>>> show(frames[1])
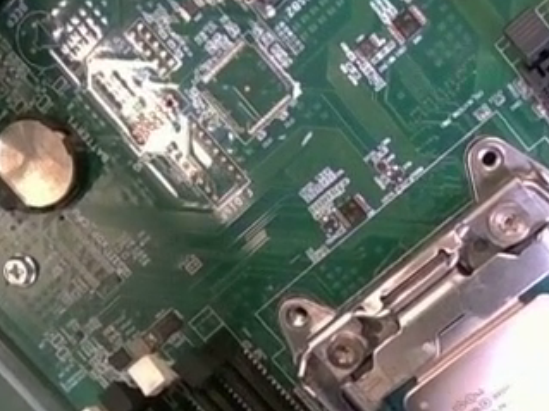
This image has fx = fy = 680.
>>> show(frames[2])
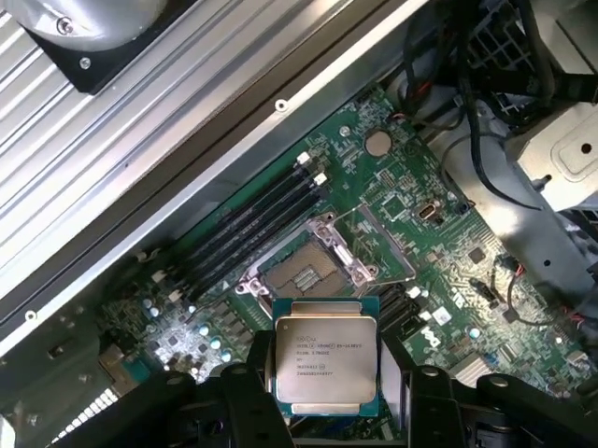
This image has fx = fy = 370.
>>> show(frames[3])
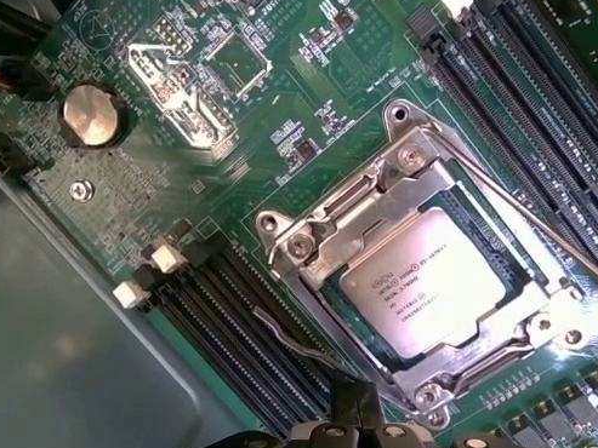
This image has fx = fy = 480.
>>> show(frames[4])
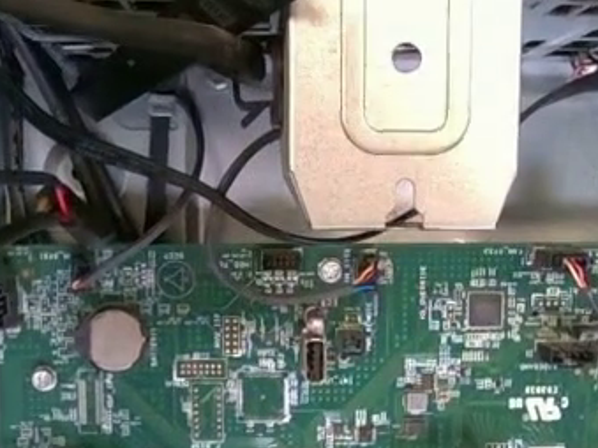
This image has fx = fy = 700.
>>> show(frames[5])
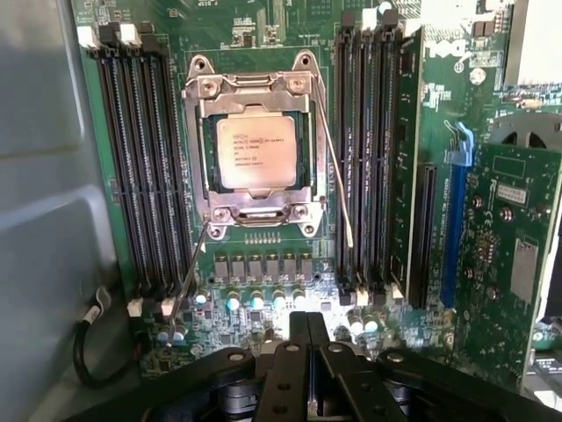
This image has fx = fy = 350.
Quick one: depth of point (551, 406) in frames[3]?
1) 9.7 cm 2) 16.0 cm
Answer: 2) 16.0 cm
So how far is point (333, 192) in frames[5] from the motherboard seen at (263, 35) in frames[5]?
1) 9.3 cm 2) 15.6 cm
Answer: 1) 9.3 cm
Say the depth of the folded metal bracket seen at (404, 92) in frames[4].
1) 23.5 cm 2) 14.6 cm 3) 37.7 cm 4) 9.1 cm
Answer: 2) 14.6 cm
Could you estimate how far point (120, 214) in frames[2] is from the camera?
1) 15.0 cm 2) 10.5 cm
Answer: 1) 15.0 cm
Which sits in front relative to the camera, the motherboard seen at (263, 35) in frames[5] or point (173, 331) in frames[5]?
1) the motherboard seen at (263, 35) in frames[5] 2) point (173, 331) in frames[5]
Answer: 1) the motherboard seen at (263, 35) in frames[5]
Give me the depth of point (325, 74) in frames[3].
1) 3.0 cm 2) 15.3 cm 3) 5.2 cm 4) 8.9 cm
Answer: 2) 15.3 cm
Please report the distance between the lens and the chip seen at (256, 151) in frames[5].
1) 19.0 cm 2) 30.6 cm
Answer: 1) 19.0 cm
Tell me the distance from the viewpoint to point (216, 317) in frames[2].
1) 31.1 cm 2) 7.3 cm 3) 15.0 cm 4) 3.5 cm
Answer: 1) 31.1 cm
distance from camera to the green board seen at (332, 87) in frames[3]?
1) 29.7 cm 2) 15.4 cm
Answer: 2) 15.4 cm
